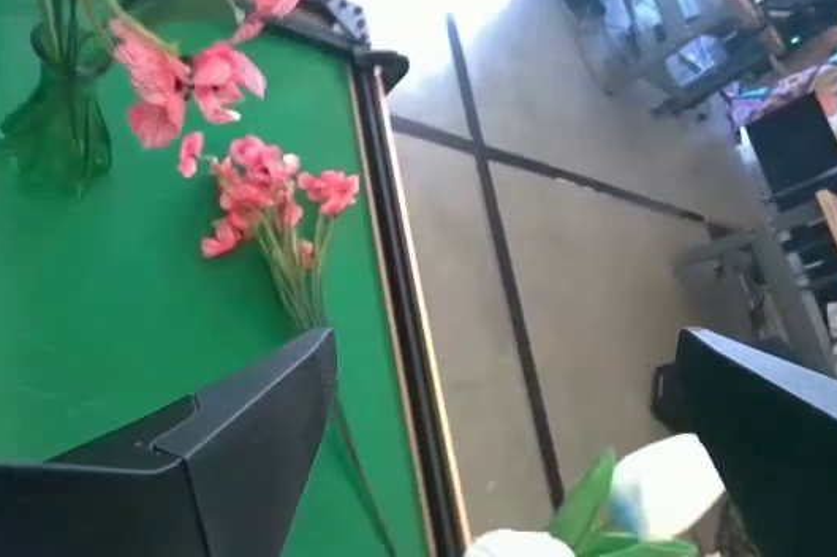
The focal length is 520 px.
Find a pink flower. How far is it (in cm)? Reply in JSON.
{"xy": [193, 143], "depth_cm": 39.2}
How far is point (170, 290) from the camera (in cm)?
39.1
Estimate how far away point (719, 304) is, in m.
3.05
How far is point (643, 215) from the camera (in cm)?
285.3
